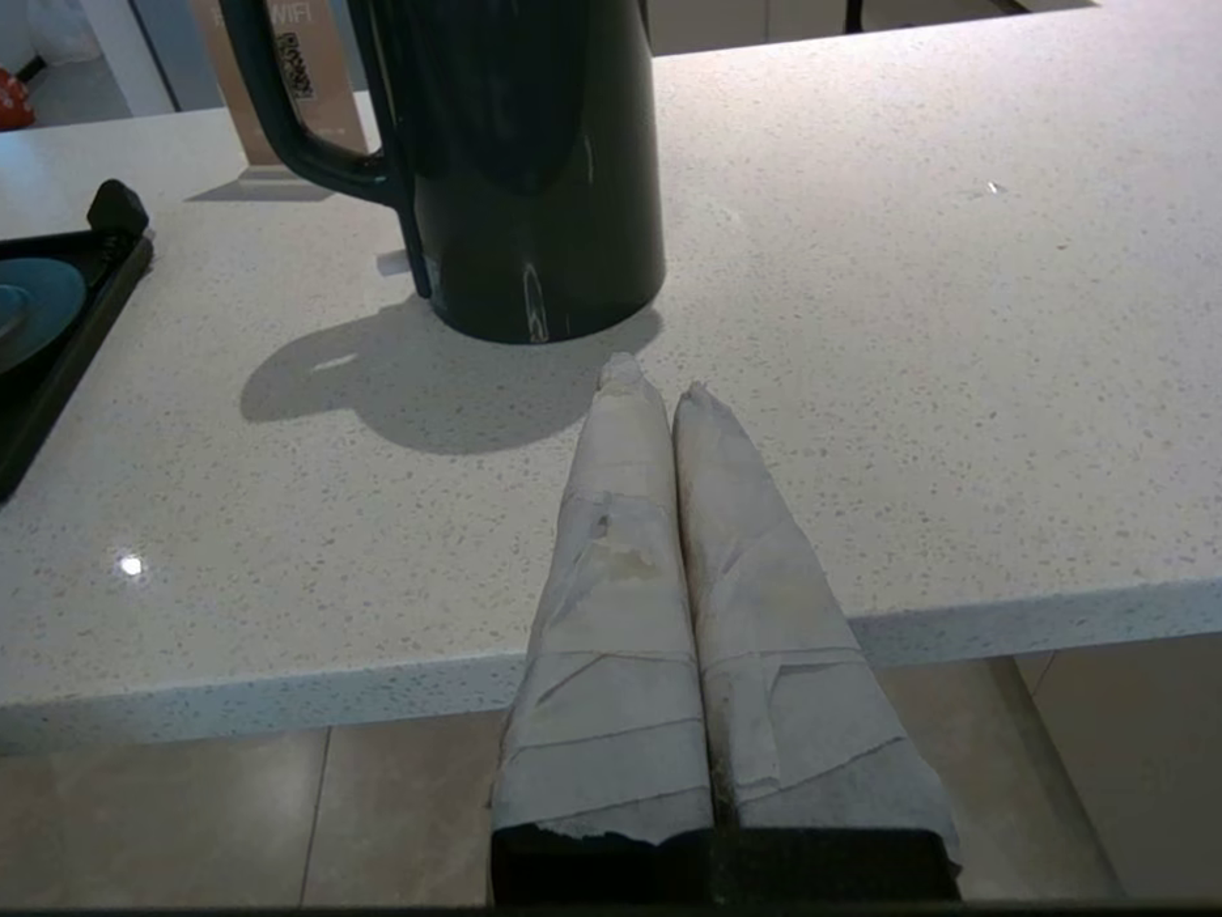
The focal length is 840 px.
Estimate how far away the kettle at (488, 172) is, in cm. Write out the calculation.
Actual size ≈ 18.1 cm
Edges: (293, 172), (658, 172)
Apparent size = 658 − 293 = 365 px
Distance = focal length × actual size ÷ apparent size = 840 × 18.1 ÷ 365 = 41.7 cm
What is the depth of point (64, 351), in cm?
46.0
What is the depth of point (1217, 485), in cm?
34.3
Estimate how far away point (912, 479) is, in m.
0.358
